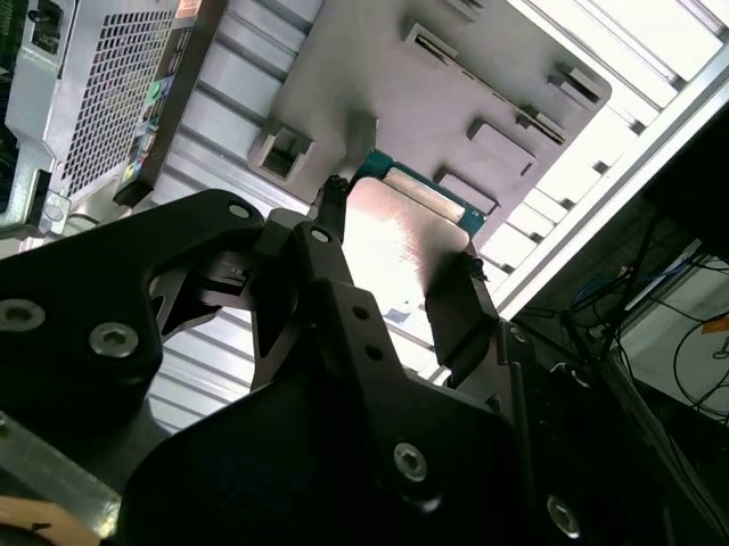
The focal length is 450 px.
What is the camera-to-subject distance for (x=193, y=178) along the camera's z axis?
0.392m

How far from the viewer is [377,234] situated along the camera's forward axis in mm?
144

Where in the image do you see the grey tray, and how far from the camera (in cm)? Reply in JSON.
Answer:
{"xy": [456, 80], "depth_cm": 34.0}

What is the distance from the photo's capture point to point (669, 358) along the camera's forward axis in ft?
4.576

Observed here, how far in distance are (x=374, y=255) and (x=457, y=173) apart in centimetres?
25.3

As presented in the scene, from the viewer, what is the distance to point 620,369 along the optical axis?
1.162 m

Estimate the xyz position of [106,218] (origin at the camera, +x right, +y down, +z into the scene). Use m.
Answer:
(-0.185, -0.037, 0.324)

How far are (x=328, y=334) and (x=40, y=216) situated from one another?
23.7cm

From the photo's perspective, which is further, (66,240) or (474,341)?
(474,341)

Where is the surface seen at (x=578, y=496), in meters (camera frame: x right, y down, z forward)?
(0.034, 0.036, 0.071)

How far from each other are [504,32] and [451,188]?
119 millimetres

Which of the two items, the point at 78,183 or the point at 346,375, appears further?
the point at 78,183

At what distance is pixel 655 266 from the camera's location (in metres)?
1.358

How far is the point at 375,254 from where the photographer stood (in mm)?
147

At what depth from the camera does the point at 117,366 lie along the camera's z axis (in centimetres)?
6.0

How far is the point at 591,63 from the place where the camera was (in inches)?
13.19

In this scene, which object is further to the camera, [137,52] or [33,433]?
[137,52]

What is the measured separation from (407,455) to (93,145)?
0.274m
